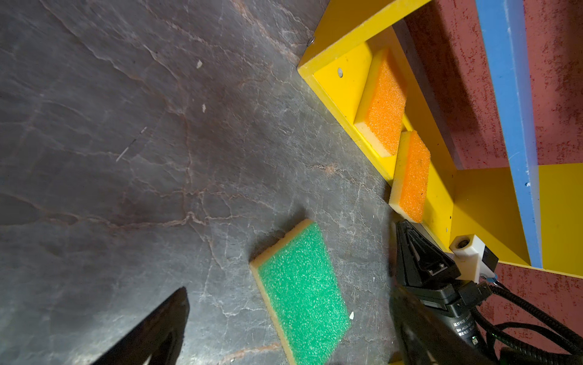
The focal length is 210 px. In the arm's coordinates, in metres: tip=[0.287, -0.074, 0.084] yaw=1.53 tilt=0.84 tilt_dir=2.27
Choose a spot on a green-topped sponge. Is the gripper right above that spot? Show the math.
Green-topped sponge: at (292, 270)
Going straight down, the gripper lands at: (221, 259)
Gap right in the picture ≈ 0.053 m
Gap up in the picture ≈ -0.015 m
Picture right, in the arm's axes = (cos(yaw), sin(yaw)) = (cos(1.53), sin(1.53)) = (0.041, 0.999)
Picture up, in the arm's axes = (-sin(yaw), cos(yaw)) = (-0.999, 0.041)
Move = gap right × picture right + gap up × picture up = 0.053 × (0.041, 0.999) + (-0.015) × (-0.999, 0.041) = (0.017, 0.052) m
New position = tip + move = (0.287, -0.074) + (0.017, 0.052) = (0.304, -0.022) m
Length of the move = √(0.017² + 0.052²) = 0.055 m
Lined up (within 0.02 m)? 0.055 ≥ 0.02, so no
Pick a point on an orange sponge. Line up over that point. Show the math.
Orange sponge: at (414, 156)
Going straight down, the gripper lands at: (221, 259)
Gap right in the picture ≈ 0.279 m
Gap up in the picture ≈ 0.097 m
Picture right, in the arm's axes = (cos(yaw), sin(yaw)) = (cos(1.53), sin(1.53)) = (0.041, 0.999)
Picture up, in the arm's axes = (-sin(yaw), cos(yaw)) = (-0.999, 0.041)
Move = gap right × picture right + gap up × picture up = 0.279 × (0.041, 0.999) + 0.097 × (-0.999, 0.041) = (-0.085, 0.283) m
New position = tip + move = (0.287, -0.074) + (-0.085, 0.283) = (0.202, 0.209) m
Length of the move = √((-0.085)² + 0.283²) = 0.295 m
Lined up before moving (within 0.02 m)? 0.295 ≥ 0.02, so no
